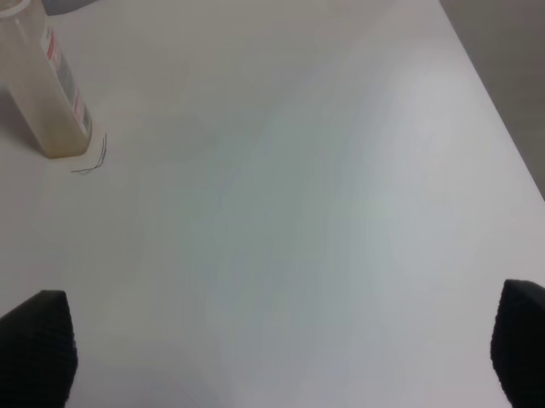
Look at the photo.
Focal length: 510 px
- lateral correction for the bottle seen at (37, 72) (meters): left 0.184
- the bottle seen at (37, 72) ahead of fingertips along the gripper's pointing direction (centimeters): 31.1
